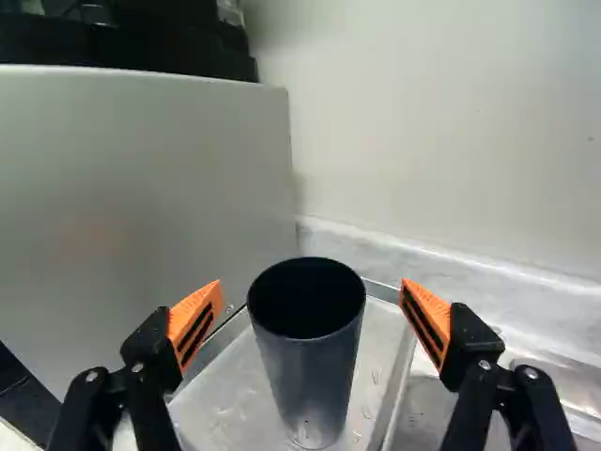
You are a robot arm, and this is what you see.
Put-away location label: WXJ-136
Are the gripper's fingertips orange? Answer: Yes, the gripper's fingertips are orange with black parts.
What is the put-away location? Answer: WXJ-136
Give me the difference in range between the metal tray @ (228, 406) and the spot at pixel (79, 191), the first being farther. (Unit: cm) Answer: 9.2
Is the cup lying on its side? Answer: No, the cup is standing upright.
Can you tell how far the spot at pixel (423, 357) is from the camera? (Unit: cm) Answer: 29.6
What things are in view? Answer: A dark cup, a metal tray, a grey panel, a pale wall and two orange-and-black gripper fingers are in view.
